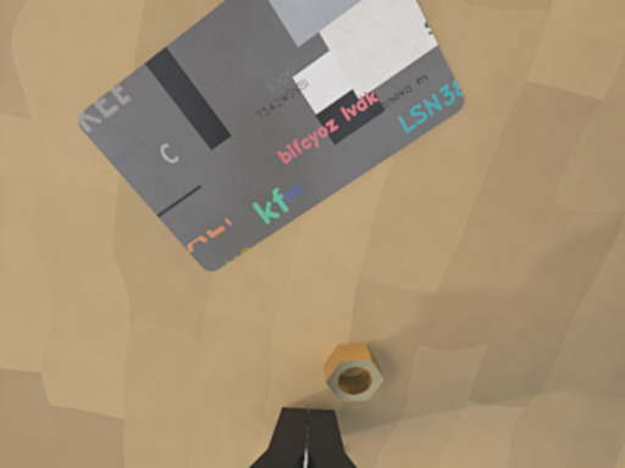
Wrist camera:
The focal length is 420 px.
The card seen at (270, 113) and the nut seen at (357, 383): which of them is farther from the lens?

nut

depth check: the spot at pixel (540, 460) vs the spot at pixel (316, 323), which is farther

spot at pixel (540, 460)

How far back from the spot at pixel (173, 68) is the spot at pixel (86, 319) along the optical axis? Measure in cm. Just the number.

2.5

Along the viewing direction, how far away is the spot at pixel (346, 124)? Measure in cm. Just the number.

10.9

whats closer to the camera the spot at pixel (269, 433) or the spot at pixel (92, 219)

spot at pixel (92, 219)

